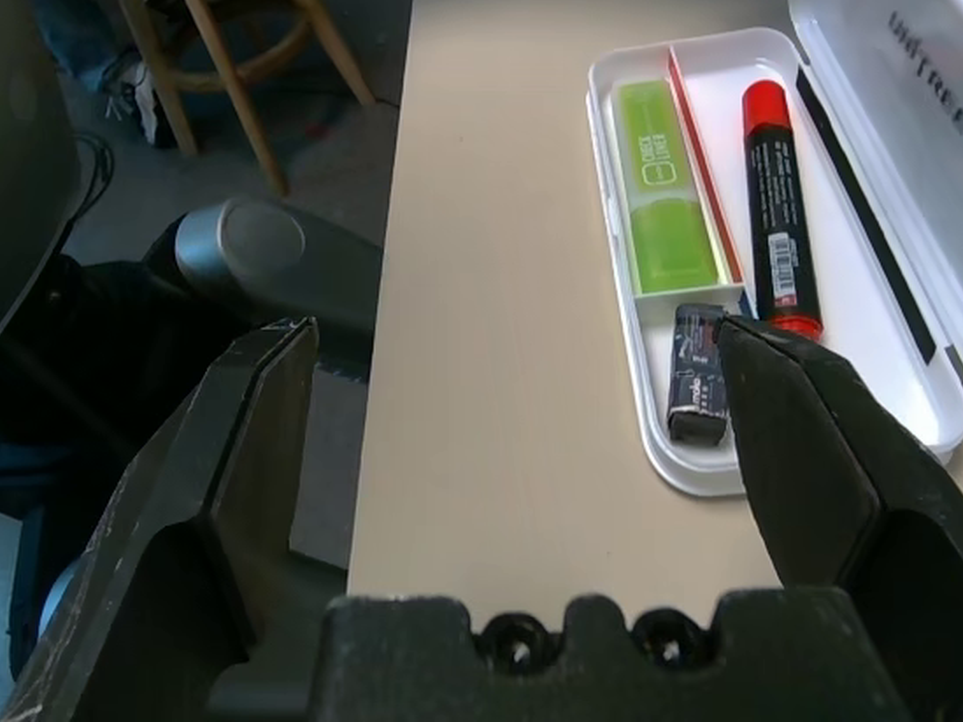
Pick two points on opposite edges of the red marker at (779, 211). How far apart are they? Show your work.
Actual size ≈ 1.6 cm
Opposite edges: (751, 215), (803, 208)
Size in pixels = √((803 − 751)² + (215 − 208)²) = 52 px
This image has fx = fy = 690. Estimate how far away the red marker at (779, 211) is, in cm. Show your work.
Depth = focal length × actual size / size in pixels = 690 × 1.6 / 52 = 21.2 cm
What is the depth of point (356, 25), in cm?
185.2
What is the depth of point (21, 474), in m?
0.360
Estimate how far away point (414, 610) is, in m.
0.062
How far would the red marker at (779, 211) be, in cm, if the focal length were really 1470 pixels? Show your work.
Depth = focal length × actual size / size in pixels = 1470 × 1.6 / 52 = 45.2 cm
